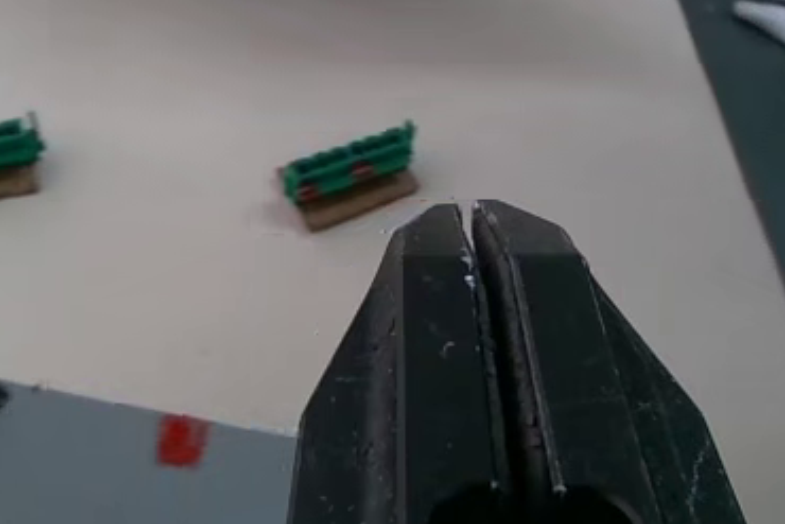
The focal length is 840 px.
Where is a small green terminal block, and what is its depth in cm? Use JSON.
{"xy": [378, 155], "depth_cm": 27.2}
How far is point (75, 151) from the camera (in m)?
0.278
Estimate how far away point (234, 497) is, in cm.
14.8
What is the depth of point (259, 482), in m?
0.150
